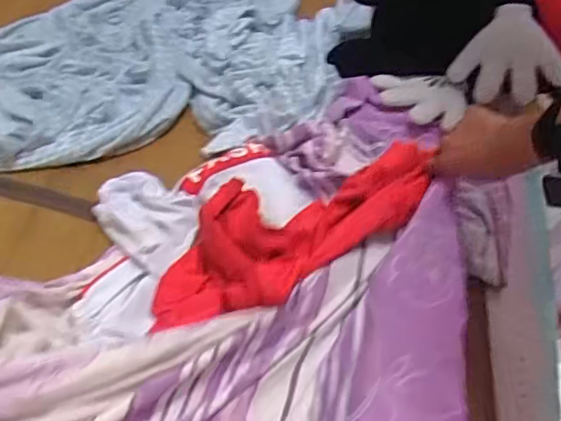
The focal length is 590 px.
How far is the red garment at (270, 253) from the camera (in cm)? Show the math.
Edge pixels: (152, 329), (432, 152)
True size ≈ 38.1 cm
Size in the image = sqrt((432 - 152)^2 + (329 - 152)^2) = 331 px
Distance = focal length * true size / size in the image = 590 * 38.1 / 331 = 67.9 cm
